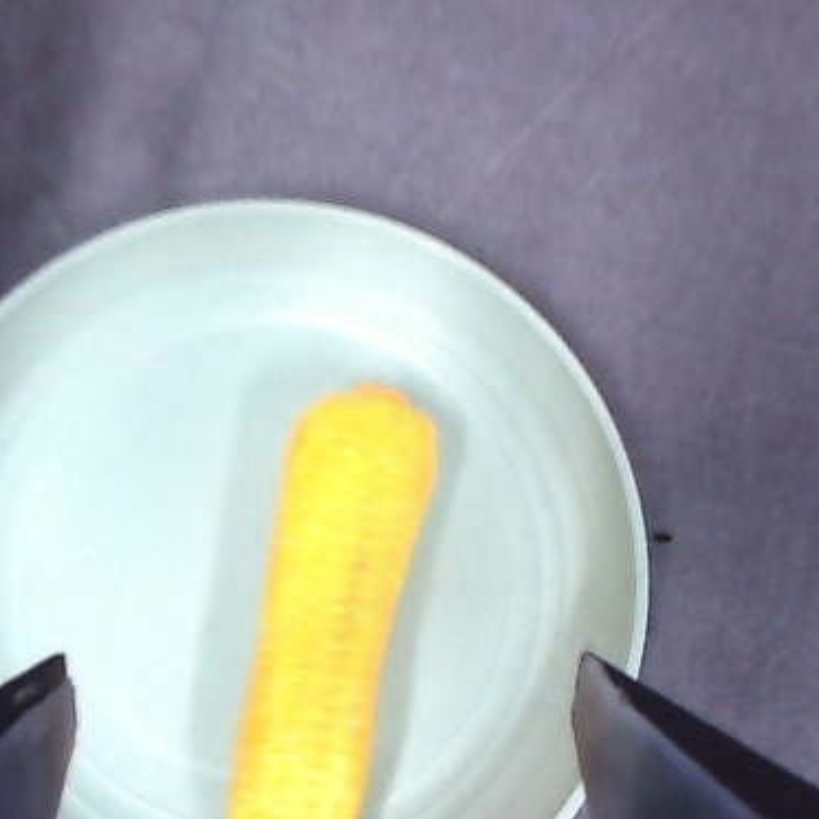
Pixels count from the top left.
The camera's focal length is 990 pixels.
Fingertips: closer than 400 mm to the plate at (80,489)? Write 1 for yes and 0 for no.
1
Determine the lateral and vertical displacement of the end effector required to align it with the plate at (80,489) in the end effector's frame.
70 mm left and 30 mm down.
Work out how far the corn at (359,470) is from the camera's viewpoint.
246 mm.
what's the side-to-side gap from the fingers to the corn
9 mm right.
